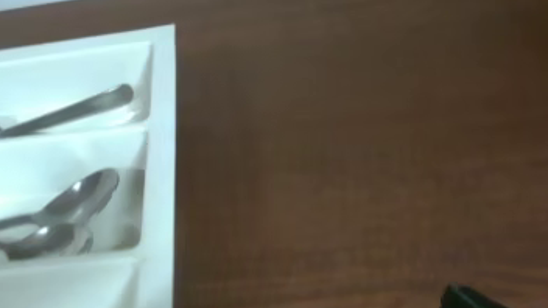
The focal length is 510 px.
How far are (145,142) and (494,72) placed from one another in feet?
0.912

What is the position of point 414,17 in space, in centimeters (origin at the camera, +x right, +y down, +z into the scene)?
(12.8, -12.6, 48.5)

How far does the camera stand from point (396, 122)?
1.278 feet

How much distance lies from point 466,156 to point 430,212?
5.7 cm

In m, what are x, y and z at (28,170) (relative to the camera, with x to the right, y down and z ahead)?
(-0.173, 0.012, 0.336)

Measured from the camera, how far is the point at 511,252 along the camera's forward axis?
0.312m

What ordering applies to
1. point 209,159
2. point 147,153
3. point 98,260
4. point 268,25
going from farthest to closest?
point 268,25 → point 209,159 → point 147,153 → point 98,260

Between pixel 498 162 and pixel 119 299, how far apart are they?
257 millimetres

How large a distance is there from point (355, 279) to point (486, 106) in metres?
0.179

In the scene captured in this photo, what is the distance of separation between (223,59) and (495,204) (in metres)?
0.245

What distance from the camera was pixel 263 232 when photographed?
1.062ft

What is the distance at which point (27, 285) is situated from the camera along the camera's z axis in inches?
10.18

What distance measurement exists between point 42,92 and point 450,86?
1.087 ft

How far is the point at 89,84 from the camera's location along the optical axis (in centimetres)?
40.8

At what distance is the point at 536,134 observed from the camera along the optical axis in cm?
37.6

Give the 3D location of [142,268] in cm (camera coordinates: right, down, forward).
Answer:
(-6.7, 5.8, 25.2)

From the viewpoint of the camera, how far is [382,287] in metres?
0.298

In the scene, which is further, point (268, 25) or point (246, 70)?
point (268, 25)

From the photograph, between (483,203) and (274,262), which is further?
(483,203)

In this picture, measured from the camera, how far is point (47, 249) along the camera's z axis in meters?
0.308

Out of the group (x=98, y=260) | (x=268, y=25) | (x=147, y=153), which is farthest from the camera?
(x=268, y=25)

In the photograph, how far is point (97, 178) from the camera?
1.090 ft

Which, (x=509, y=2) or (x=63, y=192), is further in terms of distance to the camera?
(x=509, y=2)
